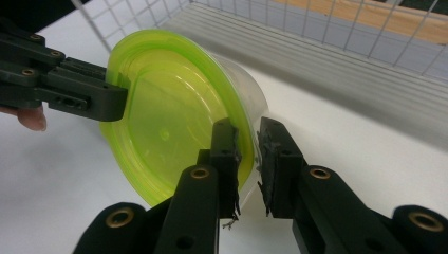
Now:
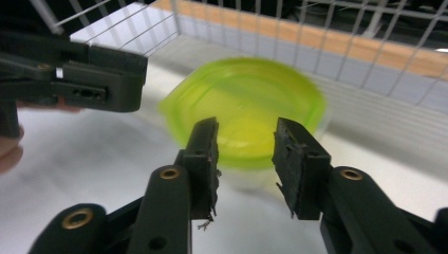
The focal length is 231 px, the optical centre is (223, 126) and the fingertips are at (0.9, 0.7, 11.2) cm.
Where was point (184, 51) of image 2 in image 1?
[196, 19]
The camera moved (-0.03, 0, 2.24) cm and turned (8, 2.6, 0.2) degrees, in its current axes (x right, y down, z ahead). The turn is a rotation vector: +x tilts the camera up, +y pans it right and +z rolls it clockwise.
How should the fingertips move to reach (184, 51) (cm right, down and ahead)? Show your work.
In image 1: (196, 19)
Lens distortion: small
Without the rotation = (196, 19) rotated by (-8, -2.6, -0.2) degrees = (187, 56)
Disparity in y = 56 - 51 = 5 px, too small to triangulate
Depth ≈ 32.1 cm
Right of the camera = (x - centre x) * depth / focal length = (184 - 223) * 32.1 / 231 = -5.4 cm
Down from the camera = (y - centre y) * depth / focal length = (51 - 126) * 32.1 / 231 = -10.4 cm
From the fingertips = (right, down, depth) - fingertips = (-5.4, -10.4, 32.1) - (0.9, 0.7, 11.2) = (-6.3, -11.1, 20.9) cm
Between the fingers? no
